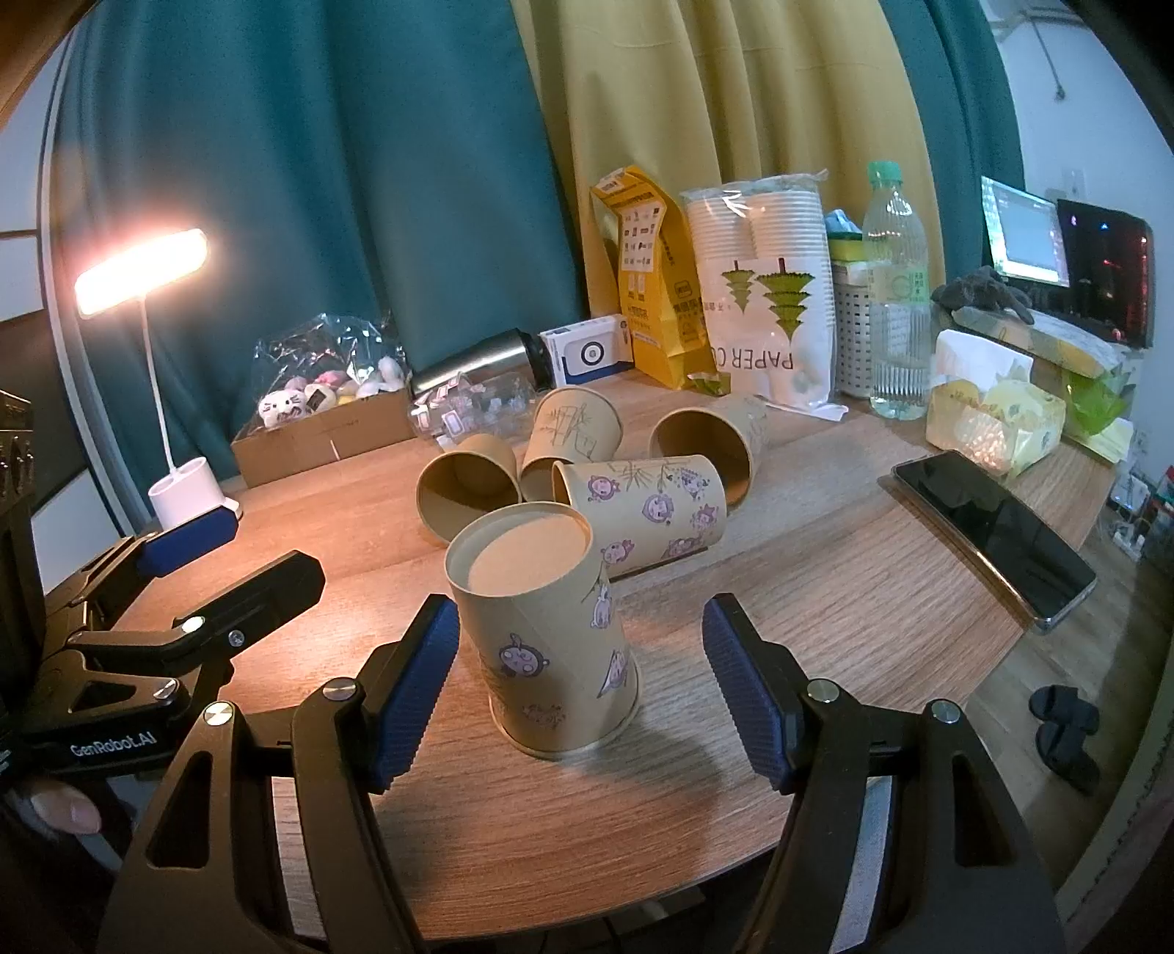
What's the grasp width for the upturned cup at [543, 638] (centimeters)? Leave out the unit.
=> 5.1
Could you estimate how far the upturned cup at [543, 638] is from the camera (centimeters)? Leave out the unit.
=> 13.6
